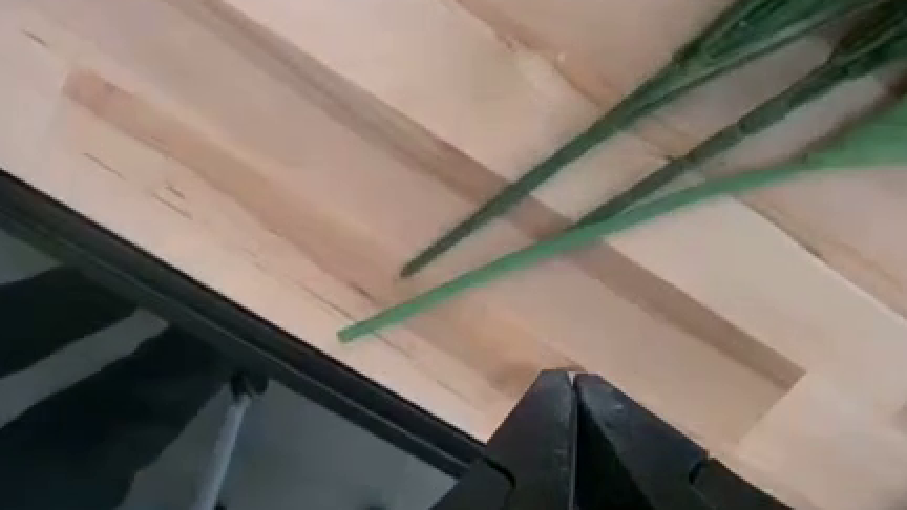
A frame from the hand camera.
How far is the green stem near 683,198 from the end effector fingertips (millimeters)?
My estimate: 124 mm.
